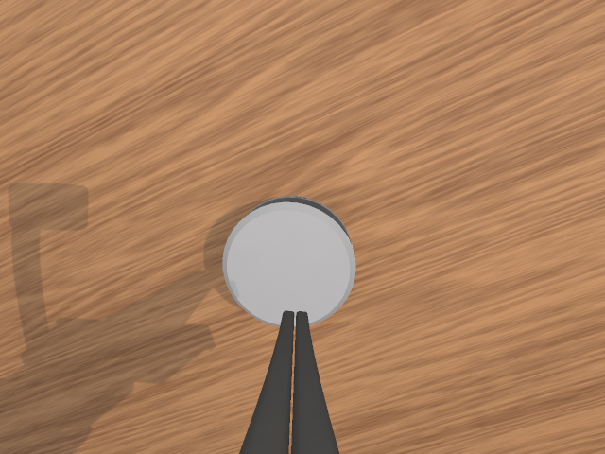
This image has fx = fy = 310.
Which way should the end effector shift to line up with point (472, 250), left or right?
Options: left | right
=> right
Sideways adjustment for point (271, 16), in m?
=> Left by 0.017 m
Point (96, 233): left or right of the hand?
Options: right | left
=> left
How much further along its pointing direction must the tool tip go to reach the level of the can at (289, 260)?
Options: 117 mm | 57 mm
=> 57 mm
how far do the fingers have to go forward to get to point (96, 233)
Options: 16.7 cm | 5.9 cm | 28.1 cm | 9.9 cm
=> 9.9 cm
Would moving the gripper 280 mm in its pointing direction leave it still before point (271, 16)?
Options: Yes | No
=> No
